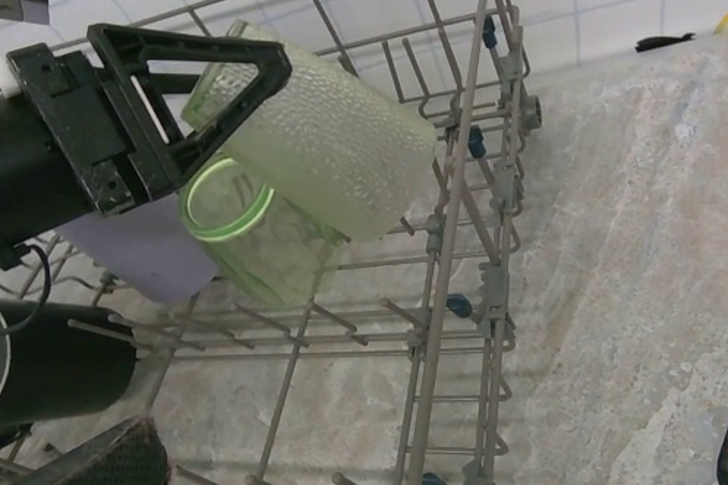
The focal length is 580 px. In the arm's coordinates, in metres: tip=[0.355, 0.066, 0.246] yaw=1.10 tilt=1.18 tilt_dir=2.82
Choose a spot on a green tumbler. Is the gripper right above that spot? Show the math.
Green tumbler: at (347, 151)
Spot straight below the gripper: below the picture
Offset right in the picture ≈ -0.072 m
Offset up in the picture ≈ 0.180 m
Picture right, in the arm's axes = (cos(yaw), sin(yaw)) = (cos(1.10), sin(1.10)) = (0.454, 0.891)
Picture up, in the arm's axes = (-sin(yaw), cos(yaw)) = (-0.891, 0.454)
Move = offset right × picture right + offset up × picture up = -0.072 × (0.454, 0.891) + 0.180 × (-0.891, 0.454) = (-0.193, 0.018) m
Goal = tip + move = (0.355, 0.066) + (-0.193, 0.018) = (0.162, 0.084) m
Length of the move = √((-0.193)² + 0.018²) = 0.194 m
Lined up (within 0.02 m)? 0.194 ≥ 0.02, so no
